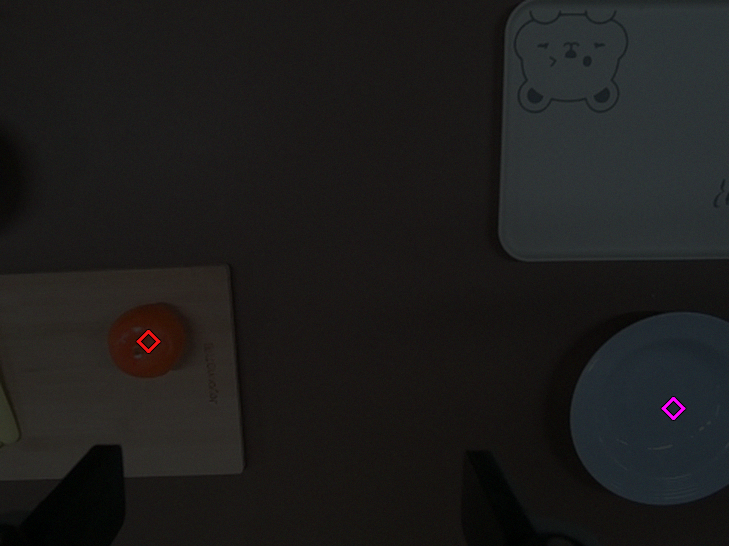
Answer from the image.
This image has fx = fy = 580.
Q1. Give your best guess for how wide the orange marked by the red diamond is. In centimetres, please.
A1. 7.7 centimetres

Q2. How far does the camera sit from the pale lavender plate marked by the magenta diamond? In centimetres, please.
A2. 64.2 centimetres

